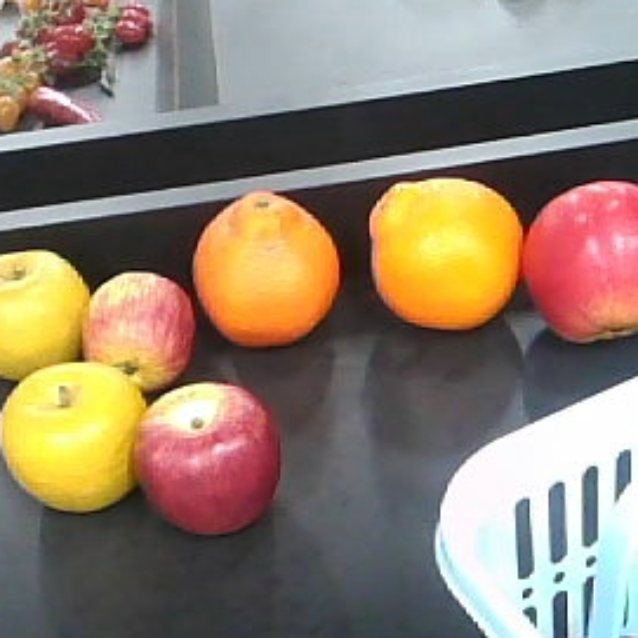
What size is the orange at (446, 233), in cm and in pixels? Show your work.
True size ≈ 8.8 cm
Opposite edges: (446, 177), (446, 328)
Size in the image = 328 − 177 = 151 px
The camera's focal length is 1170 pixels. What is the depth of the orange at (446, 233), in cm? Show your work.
Distance from the camera = focal length × true size ÷ size in the image = 1170 × 8.8 ÷ 151 = 68.2 cm
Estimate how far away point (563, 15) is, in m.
1.03
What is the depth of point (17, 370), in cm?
71.0
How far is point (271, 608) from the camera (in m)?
0.58
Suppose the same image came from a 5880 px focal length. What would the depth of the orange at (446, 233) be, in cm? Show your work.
Distance from the camera = focal length × true size ÷ size in the image = 5880 × 8.8 ÷ 151 = 342.7 cm
